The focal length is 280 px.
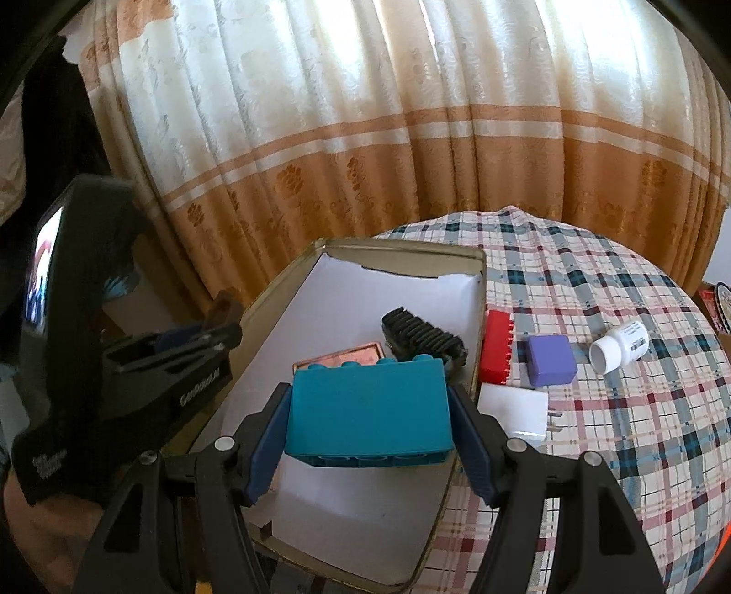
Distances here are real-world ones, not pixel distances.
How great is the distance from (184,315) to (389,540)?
1377 mm

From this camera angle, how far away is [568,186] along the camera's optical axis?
1.461 feet

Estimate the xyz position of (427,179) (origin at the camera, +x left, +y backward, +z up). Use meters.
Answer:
(-0.128, -0.548, 0.292)

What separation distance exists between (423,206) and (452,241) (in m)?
0.285

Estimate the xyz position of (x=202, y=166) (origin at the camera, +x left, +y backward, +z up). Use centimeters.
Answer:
(51.9, -67.3, 46.2)

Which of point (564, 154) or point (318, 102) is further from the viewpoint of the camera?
point (318, 102)

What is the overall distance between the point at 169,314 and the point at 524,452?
4.866 feet

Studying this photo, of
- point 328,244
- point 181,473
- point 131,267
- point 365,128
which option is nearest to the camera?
point 181,473

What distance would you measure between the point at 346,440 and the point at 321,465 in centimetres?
2.1

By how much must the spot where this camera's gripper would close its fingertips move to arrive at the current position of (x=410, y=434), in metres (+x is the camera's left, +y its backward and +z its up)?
(-0.014, 0.036, -0.006)

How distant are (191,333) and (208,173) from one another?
2.569 ft

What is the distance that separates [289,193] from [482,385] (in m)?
0.655

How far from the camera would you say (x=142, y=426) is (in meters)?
0.066

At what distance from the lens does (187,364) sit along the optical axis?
0.105 m

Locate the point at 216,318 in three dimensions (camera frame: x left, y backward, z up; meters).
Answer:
(0.115, -0.189, -0.003)

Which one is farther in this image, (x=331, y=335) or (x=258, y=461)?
(x=331, y=335)

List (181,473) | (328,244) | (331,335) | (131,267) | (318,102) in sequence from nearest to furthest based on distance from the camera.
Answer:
1. (181,473)
2. (331,335)
3. (328,244)
4. (318,102)
5. (131,267)

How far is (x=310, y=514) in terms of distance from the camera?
5.62 inches

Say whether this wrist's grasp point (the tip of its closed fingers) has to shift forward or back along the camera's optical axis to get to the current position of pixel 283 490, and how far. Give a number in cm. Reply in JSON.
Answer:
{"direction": "forward", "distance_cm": 2.8}

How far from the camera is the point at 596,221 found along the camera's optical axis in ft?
1.647

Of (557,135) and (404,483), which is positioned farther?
(557,135)

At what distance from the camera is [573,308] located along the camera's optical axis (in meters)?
0.236

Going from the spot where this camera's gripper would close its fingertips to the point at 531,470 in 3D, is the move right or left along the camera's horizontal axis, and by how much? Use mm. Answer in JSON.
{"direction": "right", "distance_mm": 44}

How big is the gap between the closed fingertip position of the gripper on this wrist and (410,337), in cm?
7.3

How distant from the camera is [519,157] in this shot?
0.434 m

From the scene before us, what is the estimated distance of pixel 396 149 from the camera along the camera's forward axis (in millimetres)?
510

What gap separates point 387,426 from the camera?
0.096 meters
